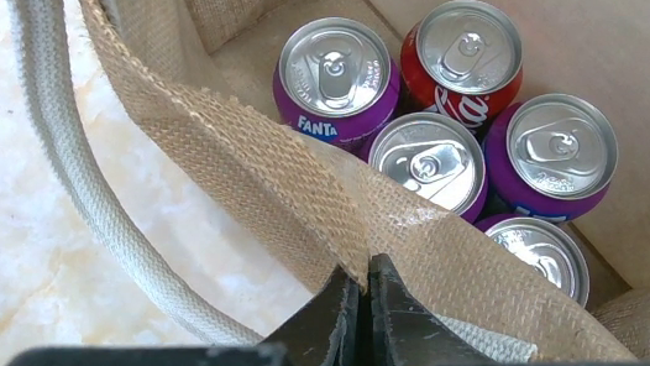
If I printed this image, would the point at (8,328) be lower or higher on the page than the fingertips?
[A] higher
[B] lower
B
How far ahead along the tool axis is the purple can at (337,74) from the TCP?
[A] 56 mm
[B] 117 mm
B
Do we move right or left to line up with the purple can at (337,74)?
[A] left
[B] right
A
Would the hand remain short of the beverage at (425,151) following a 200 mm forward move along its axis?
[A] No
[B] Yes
A
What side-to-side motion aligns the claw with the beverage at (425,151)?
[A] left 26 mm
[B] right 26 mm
B
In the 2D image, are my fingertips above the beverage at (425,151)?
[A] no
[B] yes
A
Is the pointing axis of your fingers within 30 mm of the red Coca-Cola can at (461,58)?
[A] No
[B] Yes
A
